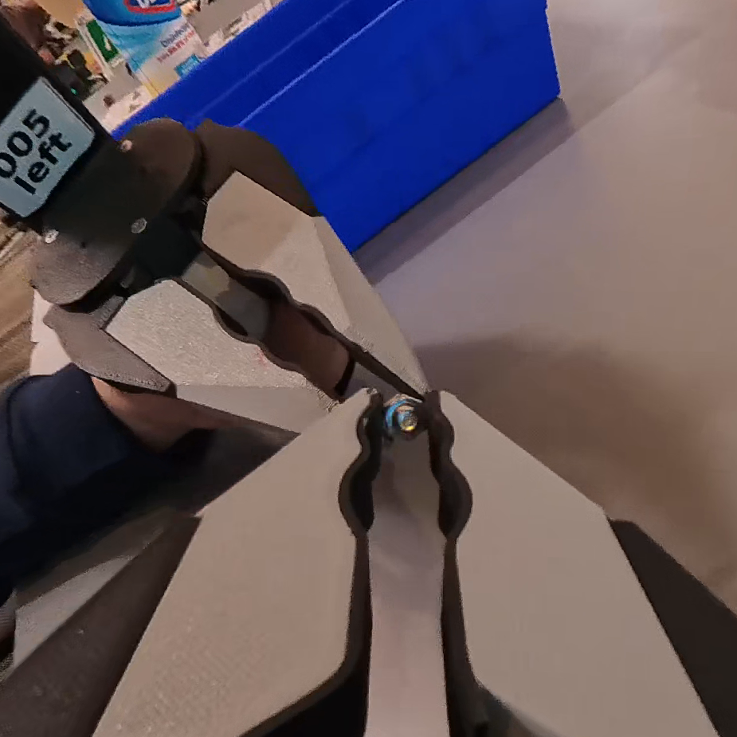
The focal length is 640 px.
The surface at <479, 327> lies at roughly 0.314 metres from the camera.
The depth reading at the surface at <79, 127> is 0.237 metres.
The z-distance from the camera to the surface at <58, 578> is 0.344 metres.
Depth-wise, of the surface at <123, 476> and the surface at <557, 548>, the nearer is the surface at <557, 548>.
